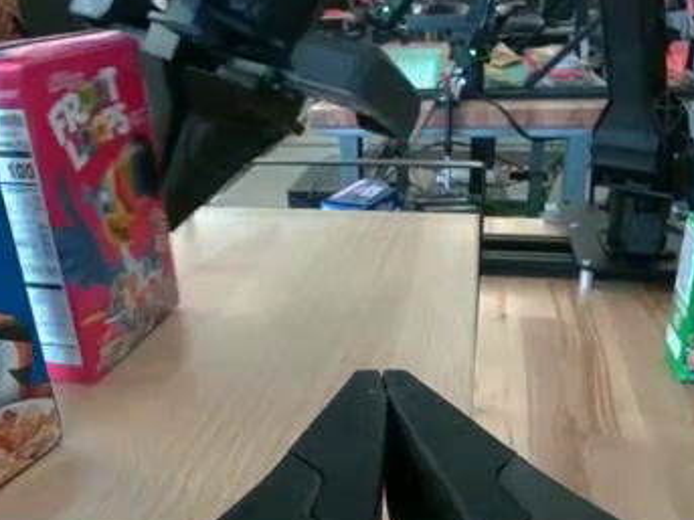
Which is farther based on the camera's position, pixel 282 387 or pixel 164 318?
pixel 164 318

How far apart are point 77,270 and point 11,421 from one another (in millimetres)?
61

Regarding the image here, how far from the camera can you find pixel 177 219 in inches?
12.09

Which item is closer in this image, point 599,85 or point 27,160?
point 27,160

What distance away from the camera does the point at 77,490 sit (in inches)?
7.67

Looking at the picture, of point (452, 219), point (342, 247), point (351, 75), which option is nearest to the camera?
point (351, 75)

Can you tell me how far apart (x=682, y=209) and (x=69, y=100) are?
0.623m

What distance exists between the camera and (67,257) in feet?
0.759

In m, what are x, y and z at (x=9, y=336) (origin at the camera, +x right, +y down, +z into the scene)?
(-0.104, 0.024, 0.197)

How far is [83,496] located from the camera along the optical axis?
0.633 feet

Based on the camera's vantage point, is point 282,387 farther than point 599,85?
No

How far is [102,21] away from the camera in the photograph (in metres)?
0.312

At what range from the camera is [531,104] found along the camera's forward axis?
1672 millimetres

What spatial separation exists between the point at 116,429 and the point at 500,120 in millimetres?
1601

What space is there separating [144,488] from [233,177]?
0.159m

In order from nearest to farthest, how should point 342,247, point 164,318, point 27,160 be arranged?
point 27,160, point 164,318, point 342,247

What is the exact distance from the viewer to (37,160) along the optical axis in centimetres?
21.5

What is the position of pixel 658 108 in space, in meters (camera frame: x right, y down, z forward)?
(0.276, -0.134, 0.594)

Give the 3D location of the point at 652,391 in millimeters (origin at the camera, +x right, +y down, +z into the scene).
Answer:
(227, 98, 489)

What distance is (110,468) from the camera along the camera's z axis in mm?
205

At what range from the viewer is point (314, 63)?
24.8 centimetres

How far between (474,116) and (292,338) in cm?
151.7

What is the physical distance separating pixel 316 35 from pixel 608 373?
1.251ft
